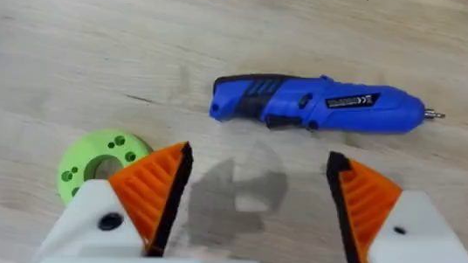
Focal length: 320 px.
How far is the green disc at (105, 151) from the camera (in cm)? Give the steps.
True span ≈ 8.0 cm
Endpoints: (58, 181), (132, 134)
Span in the image = √((132 − 58)² + (181 − 134)²) = 88 px
Depth = focal length × true span / span in the image = 320 × 8.0 / 88 = 29.1 cm
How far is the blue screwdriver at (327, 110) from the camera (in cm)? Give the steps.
True span ≈ 4.8 cm
Endpoints: (326, 128), (329, 78)
Span in the image = √((329 − 326)² + (128 − 78)²) = 50 px
Depth = focal length × true span / span in the image = 320 × 4.8 / 50 = 30.7 cm
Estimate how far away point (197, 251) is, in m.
0.306
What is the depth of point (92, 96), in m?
0.334
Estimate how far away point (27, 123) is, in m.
0.328
